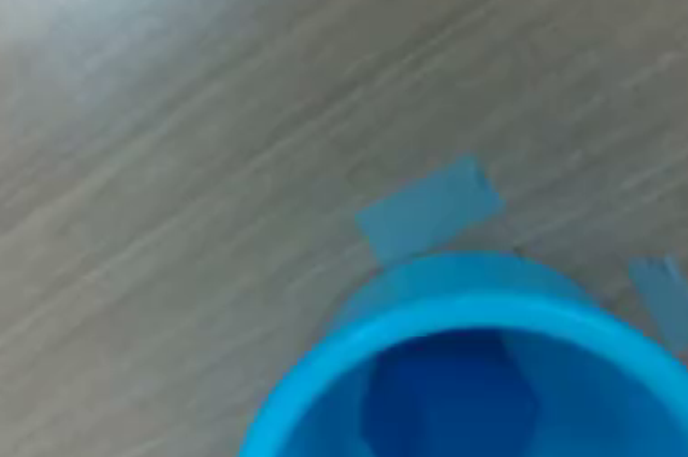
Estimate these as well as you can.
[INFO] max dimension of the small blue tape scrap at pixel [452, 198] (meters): 0.033
